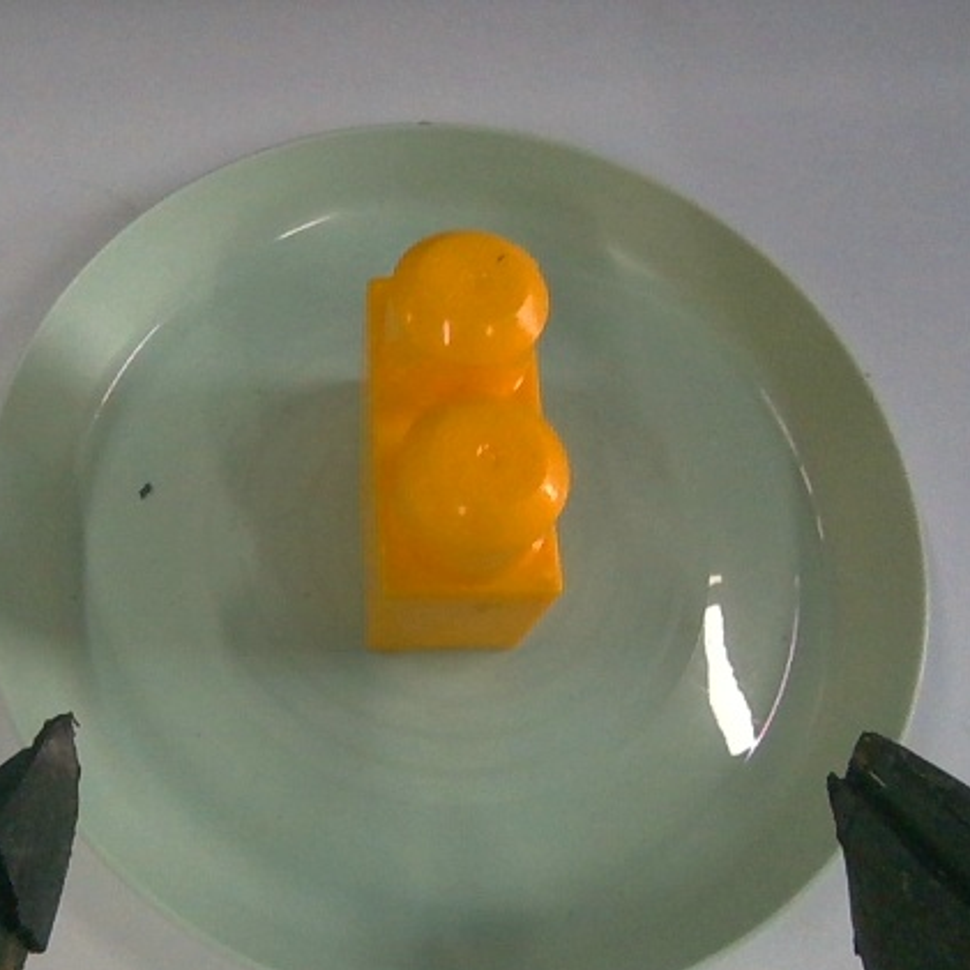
[request] whats the distance gripper tips -> the orange-yellow brick located at [464, 473]
[reply] 2.2 inches
[request] From where the fingers are now, what move reaches the pale green plate located at [190, 277]? Give all three directions.
[reply] left: 1.9 inches, up: 0.8 inches and forward: 5.6 inches
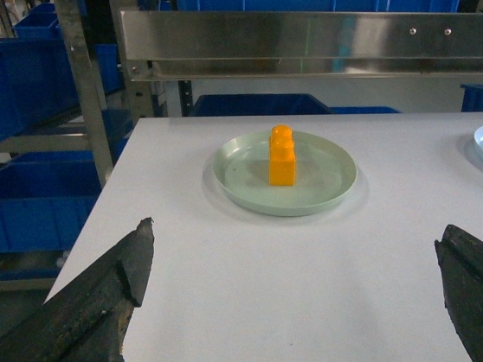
[request] whats the distance gripper tips -> the yellow block located at [280, 156]
[reply] 11.7 inches
